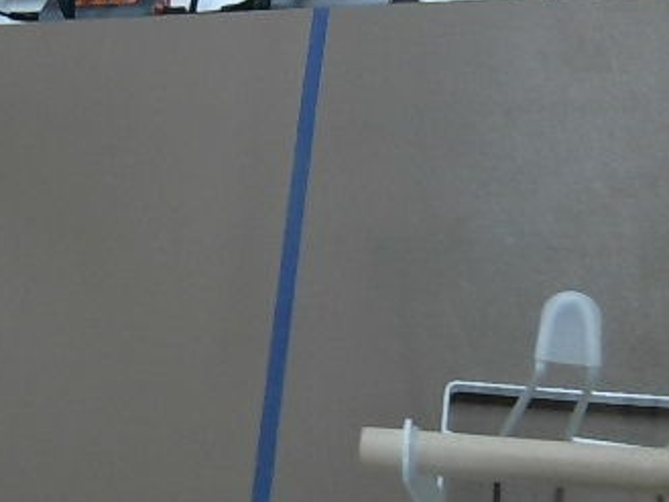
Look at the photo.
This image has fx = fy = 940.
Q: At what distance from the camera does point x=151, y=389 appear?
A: 49.7 centimetres
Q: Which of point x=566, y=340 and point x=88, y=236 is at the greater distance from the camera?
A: point x=88, y=236
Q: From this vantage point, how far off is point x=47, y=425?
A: 49.9 centimetres
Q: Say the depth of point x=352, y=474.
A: 45.9 centimetres
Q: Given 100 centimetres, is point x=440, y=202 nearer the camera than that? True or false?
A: true
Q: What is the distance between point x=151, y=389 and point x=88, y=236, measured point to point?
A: 10.4 centimetres
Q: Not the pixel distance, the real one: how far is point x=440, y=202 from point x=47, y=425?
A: 24.3 centimetres
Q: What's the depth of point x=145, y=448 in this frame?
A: 48.4 centimetres
